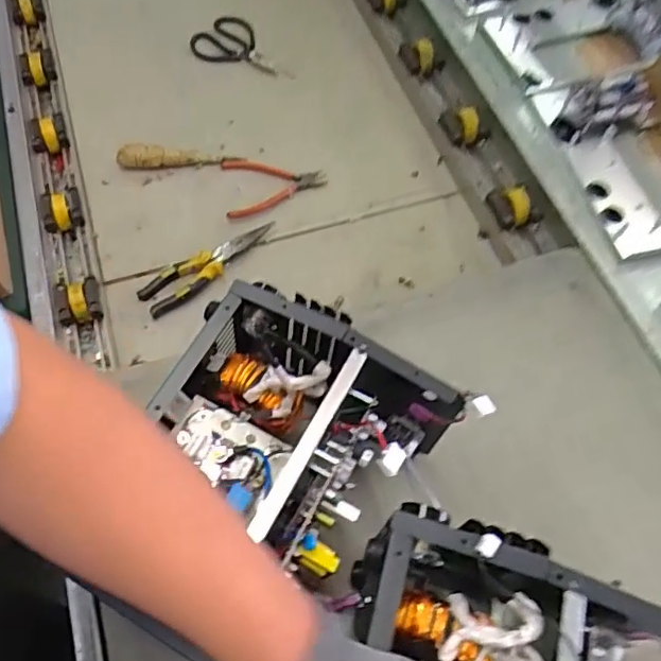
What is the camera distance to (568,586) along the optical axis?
429 mm

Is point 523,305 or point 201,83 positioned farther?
point 201,83

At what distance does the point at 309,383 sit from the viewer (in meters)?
0.508

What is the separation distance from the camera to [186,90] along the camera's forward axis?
3.591 ft

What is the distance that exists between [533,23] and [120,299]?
713 millimetres

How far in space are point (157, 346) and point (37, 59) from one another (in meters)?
0.524

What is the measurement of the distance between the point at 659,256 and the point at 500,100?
312mm

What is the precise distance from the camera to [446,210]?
867 mm

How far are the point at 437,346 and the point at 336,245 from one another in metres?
0.228

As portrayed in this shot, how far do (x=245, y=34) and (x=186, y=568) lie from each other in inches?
36.89

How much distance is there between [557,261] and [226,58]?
2.045ft

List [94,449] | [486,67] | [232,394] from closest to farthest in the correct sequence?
[94,449] → [232,394] → [486,67]

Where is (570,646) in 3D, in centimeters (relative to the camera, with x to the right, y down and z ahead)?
(15.3, 20.6, 41.5)

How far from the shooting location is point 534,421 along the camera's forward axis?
65.7cm

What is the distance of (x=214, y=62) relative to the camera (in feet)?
3.303

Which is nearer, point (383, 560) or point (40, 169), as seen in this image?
point (383, 560)

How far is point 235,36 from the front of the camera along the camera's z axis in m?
0.999

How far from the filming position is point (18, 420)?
0.257 meters

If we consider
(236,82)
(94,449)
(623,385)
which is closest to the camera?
(94,449)

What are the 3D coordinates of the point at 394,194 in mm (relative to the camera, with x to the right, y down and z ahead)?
(83, -187, 870)

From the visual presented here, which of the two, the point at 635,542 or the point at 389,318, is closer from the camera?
the point at 635,542

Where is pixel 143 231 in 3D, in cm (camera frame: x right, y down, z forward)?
(-25.5, -13.4, 80.7)

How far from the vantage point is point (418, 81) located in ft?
3.148
